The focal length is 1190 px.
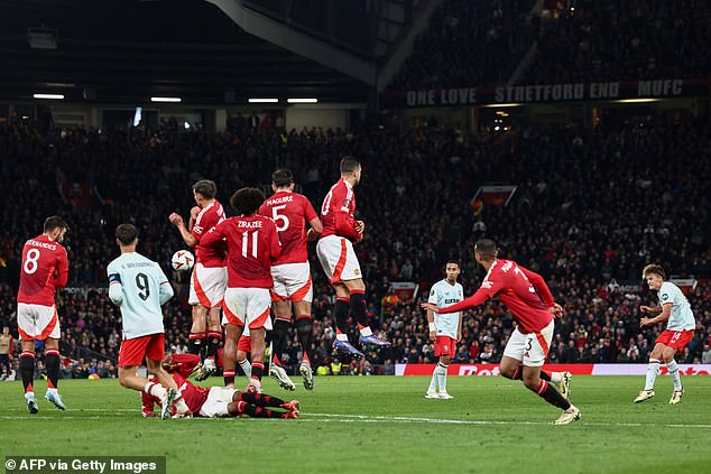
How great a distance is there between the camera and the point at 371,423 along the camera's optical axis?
15.3 metres

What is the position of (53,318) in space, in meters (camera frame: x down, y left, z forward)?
(1.25, 4.62, 18.20)

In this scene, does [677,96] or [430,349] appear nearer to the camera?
[430,349]

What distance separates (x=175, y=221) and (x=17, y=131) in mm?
38871

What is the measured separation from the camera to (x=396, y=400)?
70.8 ft

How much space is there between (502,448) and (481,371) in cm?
2922

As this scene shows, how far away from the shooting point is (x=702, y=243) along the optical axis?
1810 inches

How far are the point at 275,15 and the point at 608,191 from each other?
15.8 meters

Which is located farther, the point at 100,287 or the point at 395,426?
the point at 100,287

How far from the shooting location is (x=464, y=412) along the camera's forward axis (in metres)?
17.9

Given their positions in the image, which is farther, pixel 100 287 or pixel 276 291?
pixel 100 287

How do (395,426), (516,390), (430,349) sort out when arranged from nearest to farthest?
(395,426) < (516,390) < (430,349)

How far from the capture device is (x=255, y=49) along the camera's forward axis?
4928 cm

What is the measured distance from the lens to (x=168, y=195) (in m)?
52.3

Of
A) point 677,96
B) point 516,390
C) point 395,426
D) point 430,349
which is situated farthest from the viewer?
point 677,96

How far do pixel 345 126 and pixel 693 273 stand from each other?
2233cm

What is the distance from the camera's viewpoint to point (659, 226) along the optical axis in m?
47.3

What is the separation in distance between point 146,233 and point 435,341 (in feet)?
90.8

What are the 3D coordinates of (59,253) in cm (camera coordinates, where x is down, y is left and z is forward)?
(26, 449, 1809)

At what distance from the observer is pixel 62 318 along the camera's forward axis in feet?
141

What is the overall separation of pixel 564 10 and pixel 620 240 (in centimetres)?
1618

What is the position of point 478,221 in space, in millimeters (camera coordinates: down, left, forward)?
(-671, -5250, 50875)

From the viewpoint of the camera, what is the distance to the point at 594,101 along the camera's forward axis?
55750 mm
